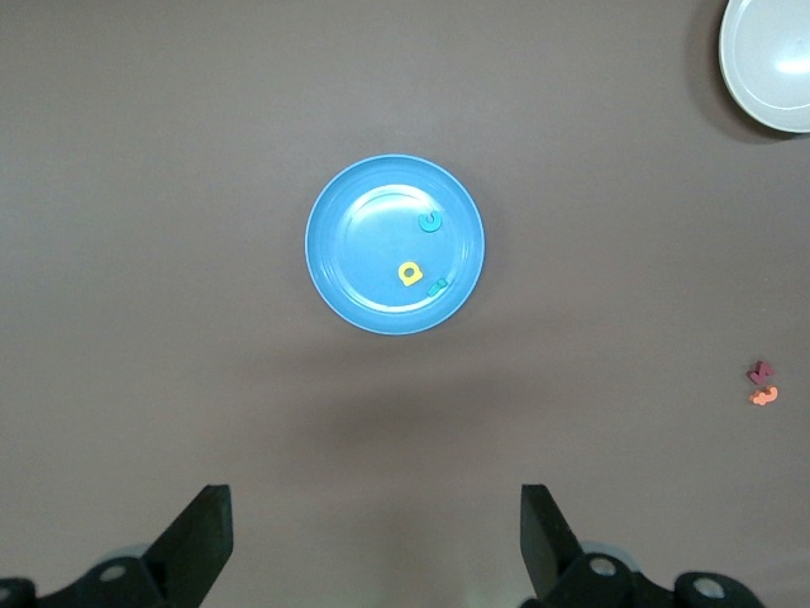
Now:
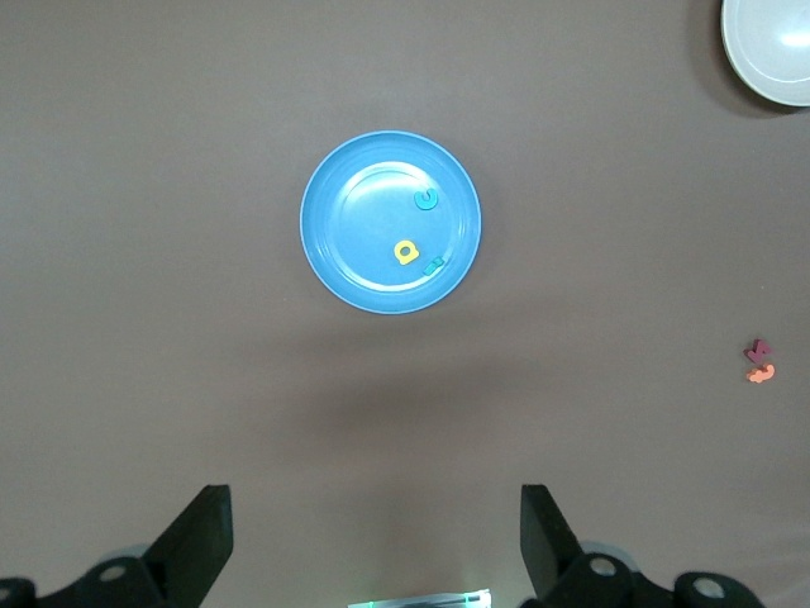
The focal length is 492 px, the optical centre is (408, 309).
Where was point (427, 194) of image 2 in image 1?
[430, 216]
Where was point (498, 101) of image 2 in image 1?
[501, 126]
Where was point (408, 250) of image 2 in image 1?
[411, 271]
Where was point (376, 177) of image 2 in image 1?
[380, 200]
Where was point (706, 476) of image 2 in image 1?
[711, 500]
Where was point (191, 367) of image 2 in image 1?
[194, 387]
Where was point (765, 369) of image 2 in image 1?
[768, 391]
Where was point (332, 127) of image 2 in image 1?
[337, 150]
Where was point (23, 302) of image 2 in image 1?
[29, 320]
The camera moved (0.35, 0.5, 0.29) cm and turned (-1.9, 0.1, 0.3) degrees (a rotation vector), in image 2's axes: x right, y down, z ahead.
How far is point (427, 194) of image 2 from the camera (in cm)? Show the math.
Same point in image 1: (430, 216)
Lens distortion: small
With the camera's turn undone = (430, 216) rotated by (1.9, -0.1, -0.3) degrees = (429, 199)
Disparity in y = 199 - 194 = 5 px, too small to triangulate
Depth by eye ≈ 54.6 cm
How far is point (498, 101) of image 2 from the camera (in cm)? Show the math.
Same point in image 1: (501, 126)
Lens distortion: small
With the camera's turn undone = (501, 126) rotated by (1.9, -0.1, -0.3) degrees = (500, 107)
Disparity in y = 107 - 101 = 6 px, too small to triangulate
Depth by eye ≈ 53.3 cm
